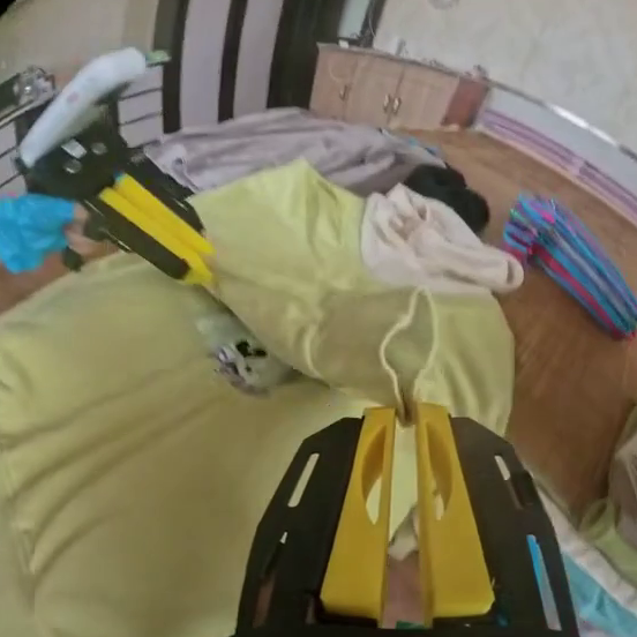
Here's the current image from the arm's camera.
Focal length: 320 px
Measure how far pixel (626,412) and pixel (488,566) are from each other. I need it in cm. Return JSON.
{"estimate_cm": 62.5}
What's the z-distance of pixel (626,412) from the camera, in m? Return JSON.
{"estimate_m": 0.387}
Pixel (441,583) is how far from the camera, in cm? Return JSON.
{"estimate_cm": 4.6}
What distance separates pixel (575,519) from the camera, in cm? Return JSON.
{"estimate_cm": 26.1}
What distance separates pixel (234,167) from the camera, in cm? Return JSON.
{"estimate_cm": 73.9}
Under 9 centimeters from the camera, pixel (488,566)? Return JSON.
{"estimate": true}
